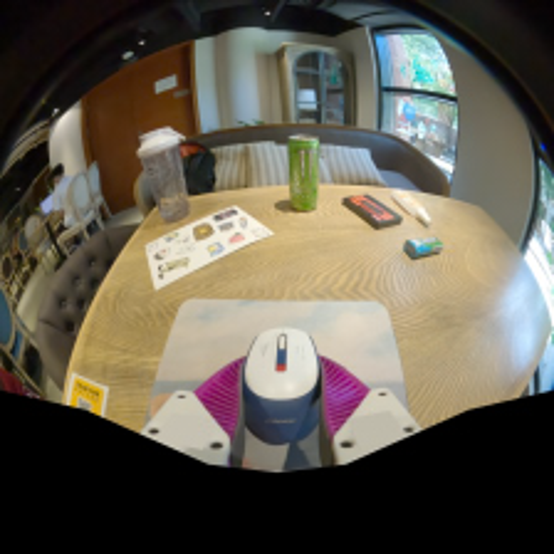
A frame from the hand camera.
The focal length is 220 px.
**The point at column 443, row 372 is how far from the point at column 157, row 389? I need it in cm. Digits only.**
31.6

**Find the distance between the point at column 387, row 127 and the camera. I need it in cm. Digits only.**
165.6

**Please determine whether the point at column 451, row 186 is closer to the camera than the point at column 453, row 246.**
No

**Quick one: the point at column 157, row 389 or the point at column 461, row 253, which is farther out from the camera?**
point at column 461, row 253

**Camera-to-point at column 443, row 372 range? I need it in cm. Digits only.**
16.8

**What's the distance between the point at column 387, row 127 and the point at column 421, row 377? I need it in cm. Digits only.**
247.5

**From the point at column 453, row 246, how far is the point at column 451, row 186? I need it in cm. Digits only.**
97.2

